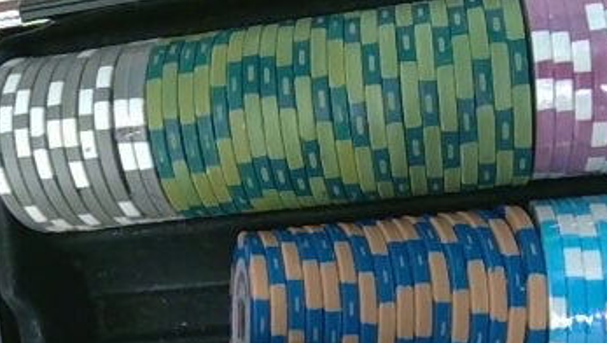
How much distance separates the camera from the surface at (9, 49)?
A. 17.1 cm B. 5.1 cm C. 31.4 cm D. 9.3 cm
A
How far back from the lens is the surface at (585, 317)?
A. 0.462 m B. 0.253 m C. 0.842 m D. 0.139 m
D
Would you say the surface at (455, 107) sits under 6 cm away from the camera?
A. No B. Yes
A
